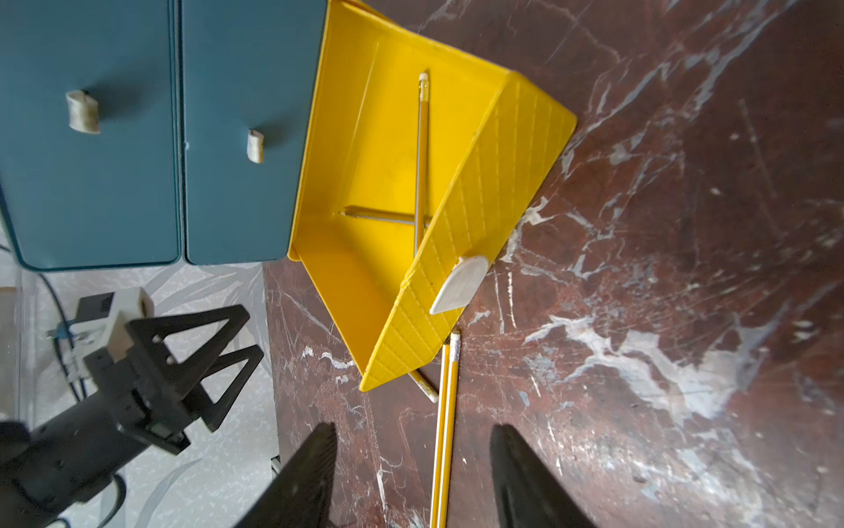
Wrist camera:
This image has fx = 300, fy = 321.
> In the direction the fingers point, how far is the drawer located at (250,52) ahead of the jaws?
14.2 centimeters in the pointing direction.
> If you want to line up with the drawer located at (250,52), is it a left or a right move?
Left, that's it.
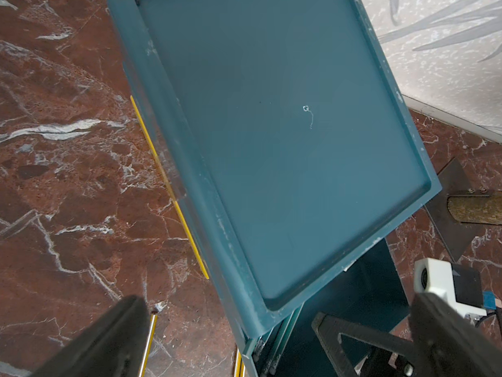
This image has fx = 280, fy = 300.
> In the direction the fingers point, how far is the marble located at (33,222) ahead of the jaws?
17.3 centimeters in the pointing direction.
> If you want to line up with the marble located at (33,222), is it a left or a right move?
Left, that's it.
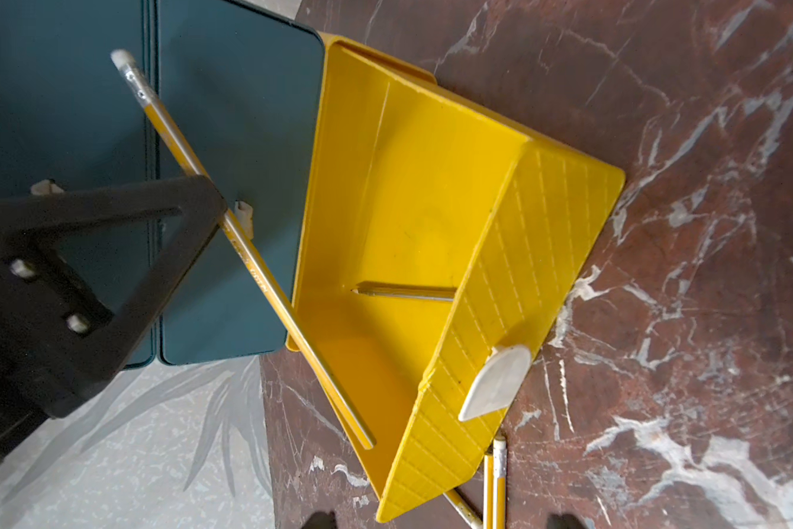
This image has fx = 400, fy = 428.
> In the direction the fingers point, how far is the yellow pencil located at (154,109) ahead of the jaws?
10.9 centimeters in the pointing direction.
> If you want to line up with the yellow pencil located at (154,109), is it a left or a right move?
Left, that's it.
